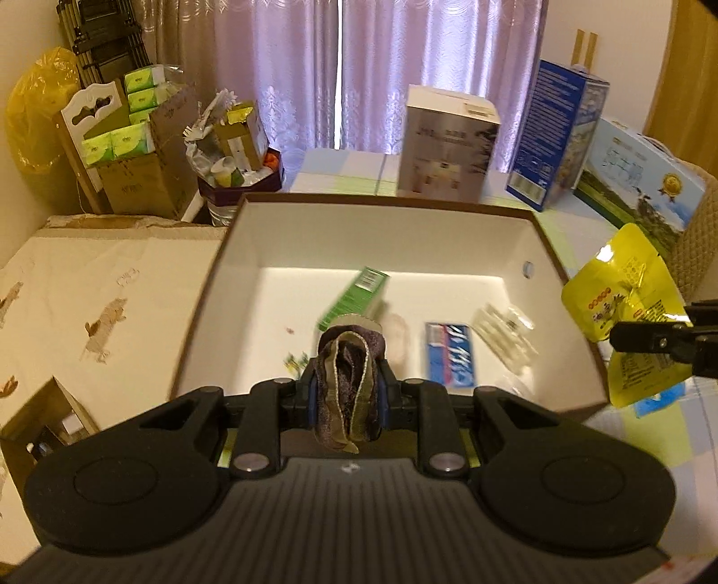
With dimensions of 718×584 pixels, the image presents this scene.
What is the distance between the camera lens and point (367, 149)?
4.806 ft

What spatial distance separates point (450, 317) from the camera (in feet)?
1.254

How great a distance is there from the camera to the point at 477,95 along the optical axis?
3.903 ft

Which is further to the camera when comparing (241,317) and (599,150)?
(599,150)

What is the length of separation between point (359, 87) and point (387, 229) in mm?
1181

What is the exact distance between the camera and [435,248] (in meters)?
0.392

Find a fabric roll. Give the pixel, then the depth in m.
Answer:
[348, 378], 0.122 m

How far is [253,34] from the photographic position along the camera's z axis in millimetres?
1109

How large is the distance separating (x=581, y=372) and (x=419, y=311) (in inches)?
7.85

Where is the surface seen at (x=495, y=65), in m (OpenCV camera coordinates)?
(0.594, -0.896, 1.063)

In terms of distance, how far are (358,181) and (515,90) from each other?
109.8cm

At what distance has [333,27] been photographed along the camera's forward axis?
3.429ft

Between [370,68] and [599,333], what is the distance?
4.609 feet

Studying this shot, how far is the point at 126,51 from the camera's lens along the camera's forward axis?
1.041 meters

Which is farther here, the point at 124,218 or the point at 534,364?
the point at 124,218

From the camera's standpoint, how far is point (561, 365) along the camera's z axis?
274 mm

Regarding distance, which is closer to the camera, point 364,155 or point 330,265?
point 330,265

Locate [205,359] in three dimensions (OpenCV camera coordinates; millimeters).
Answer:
(-115, 59, 244)
